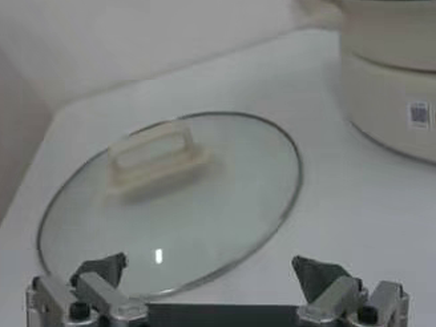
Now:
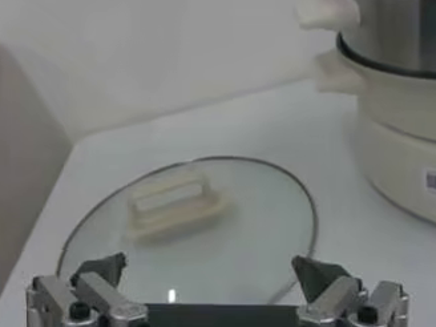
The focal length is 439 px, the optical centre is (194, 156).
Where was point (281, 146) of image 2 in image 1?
[264, 99]
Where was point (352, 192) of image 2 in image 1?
[338, 136]
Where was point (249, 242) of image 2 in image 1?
[234, 192]
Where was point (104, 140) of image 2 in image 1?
[84, 107]
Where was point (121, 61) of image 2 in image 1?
[97, 24]
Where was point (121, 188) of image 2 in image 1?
[103, 150]
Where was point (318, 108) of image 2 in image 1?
[300, 60]
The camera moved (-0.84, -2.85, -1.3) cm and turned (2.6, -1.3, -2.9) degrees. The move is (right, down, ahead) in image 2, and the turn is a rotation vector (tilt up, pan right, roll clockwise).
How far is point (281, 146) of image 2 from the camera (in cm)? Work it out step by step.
Same point in image 1: (264, 99)
Lens distortion: small
Corrected for the turn = (264, 99) rotated by (-2.6, 1.3, 2.9) degrees = (276, 123)
Parallax in y = 123 − 146 = -23 px
Pixels from centre = 123 − 156 = -33 px
Depth = (focal length × move down − pixels from centre × move ahead) / parallax = (439 × (-2.85) − (-33) × (-1.3)) / (-23) = (-1251.15 − 42.9) / (-23) = -1294.05 / (-23) = 56.3 cm
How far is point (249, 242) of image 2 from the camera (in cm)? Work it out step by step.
Same point in image 1: (234, 192)
Lens distortion: small
Corrected for the turn = (234, 192) rotated by (-2.6, 1.3, 2.9) degrees = (242, 214)
Parallax in y = 214 − 242 = -28 px
Pixels from centre = 214 − 156 = 58 px
Depth = (focal length × move down − pixels from centre × move ahead) / parallax = (439 × (-2.85) − 58 × (-1.3)) / (-28) = (-1251.15 − (-75.4)) / (-28) = -1175.75 / (-28) = 42.0 cm
